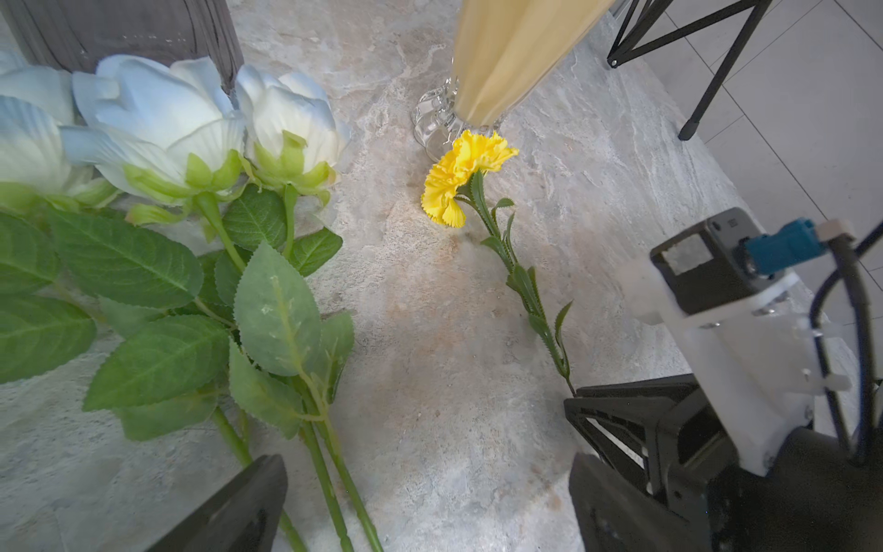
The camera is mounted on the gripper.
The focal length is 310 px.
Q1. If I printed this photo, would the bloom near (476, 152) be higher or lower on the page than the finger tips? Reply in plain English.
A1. The bloom near (476, 152) is higher in the photo.

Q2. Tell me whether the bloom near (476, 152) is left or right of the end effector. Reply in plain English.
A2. The bloom near (476, 152) is positioned to the gripper's right.

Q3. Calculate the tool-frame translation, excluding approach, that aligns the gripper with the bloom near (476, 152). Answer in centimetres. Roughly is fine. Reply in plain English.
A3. The in-plane displacement from the gripper axis to the bloom near (476, 152) amounts to 3 cm right and 7 cm up.

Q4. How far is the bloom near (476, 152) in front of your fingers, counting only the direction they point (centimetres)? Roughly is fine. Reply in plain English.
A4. To be level with the bloom near (476, 152), the gripper must still advance 17 cm.

